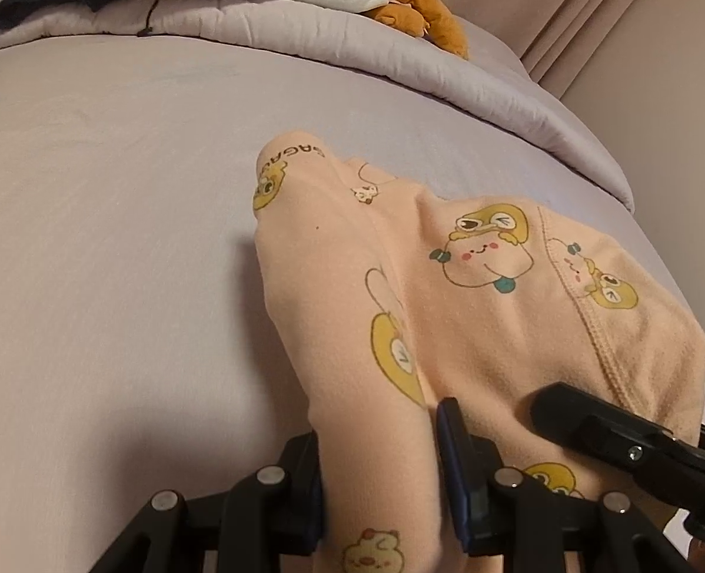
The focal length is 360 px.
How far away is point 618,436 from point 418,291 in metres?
0.094

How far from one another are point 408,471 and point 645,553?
58mm

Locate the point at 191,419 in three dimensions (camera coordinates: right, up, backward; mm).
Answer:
(-68, -52, -131)

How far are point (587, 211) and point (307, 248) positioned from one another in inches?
22.71

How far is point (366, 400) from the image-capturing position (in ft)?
0.269

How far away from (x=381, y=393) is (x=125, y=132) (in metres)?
0.275

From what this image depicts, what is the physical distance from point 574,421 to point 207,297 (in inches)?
6.52

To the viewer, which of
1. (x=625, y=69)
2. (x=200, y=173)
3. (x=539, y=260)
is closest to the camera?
(x=539, y=260)

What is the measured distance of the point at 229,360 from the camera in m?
0.154

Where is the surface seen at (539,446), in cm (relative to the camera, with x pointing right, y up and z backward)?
(6.1, -5.2, -9.9)

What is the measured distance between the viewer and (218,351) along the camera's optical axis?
154 millimetres

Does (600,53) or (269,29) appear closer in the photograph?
(269,29)

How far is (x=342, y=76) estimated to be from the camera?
43.9 cm

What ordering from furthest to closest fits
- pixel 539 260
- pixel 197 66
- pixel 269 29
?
1. pixel 269 29
2. pixel 197 66
3. pixel 539 260

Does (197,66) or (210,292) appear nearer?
(210,292)

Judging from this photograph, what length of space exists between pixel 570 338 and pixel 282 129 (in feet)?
0.914

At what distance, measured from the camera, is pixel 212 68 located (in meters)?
0.341

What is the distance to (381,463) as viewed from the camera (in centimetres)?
7.4

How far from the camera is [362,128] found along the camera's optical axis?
34.7 cm

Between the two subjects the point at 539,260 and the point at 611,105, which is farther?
the point at 611,105

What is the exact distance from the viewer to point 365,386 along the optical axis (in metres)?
0.084

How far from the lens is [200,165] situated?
0.746 ft

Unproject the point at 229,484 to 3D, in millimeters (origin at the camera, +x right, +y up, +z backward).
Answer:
(-50, -75, -119)
